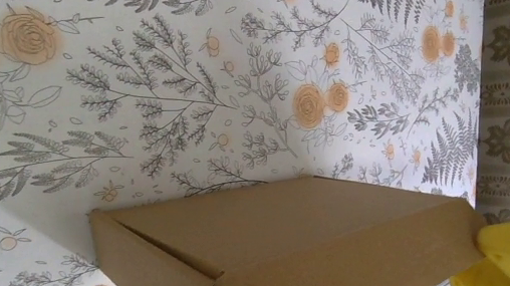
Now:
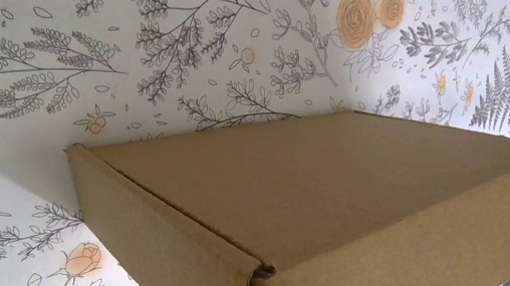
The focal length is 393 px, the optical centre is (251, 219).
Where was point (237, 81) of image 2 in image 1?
[215, 158]
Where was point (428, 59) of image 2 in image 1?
[374, 132]
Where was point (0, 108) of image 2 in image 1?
[43, 186]
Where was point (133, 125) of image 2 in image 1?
[136, 194]
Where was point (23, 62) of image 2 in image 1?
[61, 154]
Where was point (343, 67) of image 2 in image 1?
[302, 143]
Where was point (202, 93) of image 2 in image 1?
[188, 169]
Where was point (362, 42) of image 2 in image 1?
[316, 123]
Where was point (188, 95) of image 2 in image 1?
[178, 171]
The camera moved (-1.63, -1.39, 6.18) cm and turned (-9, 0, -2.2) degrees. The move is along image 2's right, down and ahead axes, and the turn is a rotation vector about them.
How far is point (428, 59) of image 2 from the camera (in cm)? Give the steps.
Same point in image 1: (374, 132)
Lens distortion: small
With the camera's turn undone = (374, 132) rotated by (9, 0, 2.2) degrees = (385, 69)
Parallax in x = 385 − 428 = -43 px
Pixels from centre = 385 − 251 = 134 px
Depth = (focal length × move right − pixels from centre × move ahead) ÷ parallax = (393 × (-1.63) − 134 × 6.18) ÷ (-43) = (-640.59 − 828.12) ÷ (-43) = -1468.71 ÷ (-43) = 34.2 cm
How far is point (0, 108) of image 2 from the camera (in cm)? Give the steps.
Same point in image 1: (43, 186)
Lens distortion: small
With the camera's turn undone = (43, 186) rotated by (9, 0, 2.2) degrees = (40, 114)
Parallax in x = 40 − 0 = 40 px
Pixels from centre = 40 − 251 = -211 px
Depth = (focal length × move right − pixels from centre × move ahead) ÷ parallax = (393 × (-1.63) − (-211) × 6.18) ÷ 40 = (-640.59 − (-1303.98)) ÷ 40 = 663.39 ÷ 40 = 16.6 cm
